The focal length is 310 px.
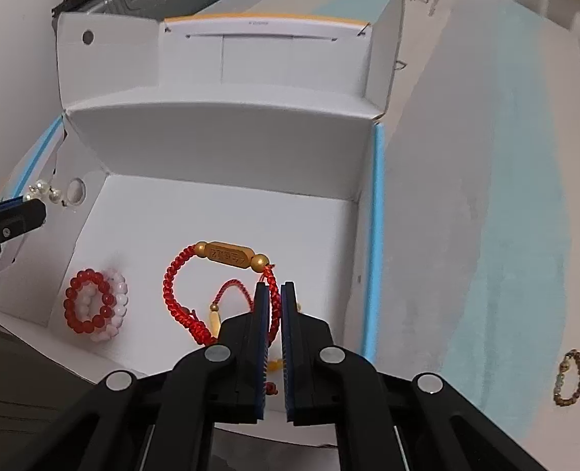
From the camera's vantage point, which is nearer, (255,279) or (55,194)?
(55,194)

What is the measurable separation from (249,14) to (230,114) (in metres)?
0.27

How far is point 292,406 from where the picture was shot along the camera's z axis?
0.227ft

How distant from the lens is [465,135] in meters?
0.39

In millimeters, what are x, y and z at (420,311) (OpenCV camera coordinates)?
(126, 74, 279)

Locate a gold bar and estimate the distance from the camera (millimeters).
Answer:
(229, 258), 138 millimeters

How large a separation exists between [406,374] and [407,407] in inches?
8.58

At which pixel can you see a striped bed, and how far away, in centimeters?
(524, 189), 33.7 centimeters

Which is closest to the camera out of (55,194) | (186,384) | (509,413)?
(186,384)

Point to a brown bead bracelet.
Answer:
(571,378)

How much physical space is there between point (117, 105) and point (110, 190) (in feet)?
0.45

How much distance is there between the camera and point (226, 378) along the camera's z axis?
7.5 centimetres

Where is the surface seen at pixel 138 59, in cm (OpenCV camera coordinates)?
(-22.8, -26.3, 37.8)

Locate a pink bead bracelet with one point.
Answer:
(94,306)

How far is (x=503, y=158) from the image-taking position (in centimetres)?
36.5

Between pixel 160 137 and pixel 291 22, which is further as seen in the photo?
pixel 291 22

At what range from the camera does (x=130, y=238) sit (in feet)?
1.07

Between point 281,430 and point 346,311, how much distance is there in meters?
0.14

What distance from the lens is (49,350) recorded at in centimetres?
17.4

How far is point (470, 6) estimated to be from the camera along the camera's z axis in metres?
0.60

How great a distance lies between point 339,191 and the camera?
323 millimetres
